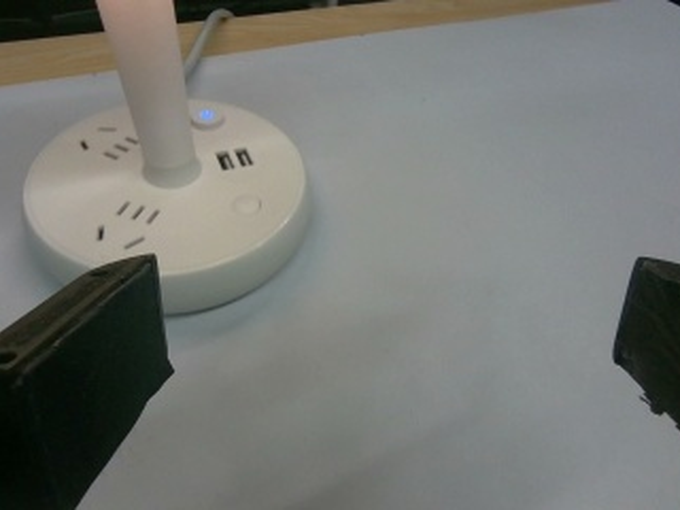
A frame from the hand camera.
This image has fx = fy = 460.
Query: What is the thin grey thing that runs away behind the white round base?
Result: It is a power cable.
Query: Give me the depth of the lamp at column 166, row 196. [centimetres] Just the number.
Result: 18.6
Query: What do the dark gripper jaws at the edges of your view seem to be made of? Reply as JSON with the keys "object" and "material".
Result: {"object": "gripper jaws", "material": "plastic or rubber"}
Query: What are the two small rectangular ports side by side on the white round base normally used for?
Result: Charging devices by USB
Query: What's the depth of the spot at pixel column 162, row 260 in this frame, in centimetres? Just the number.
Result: 16.6
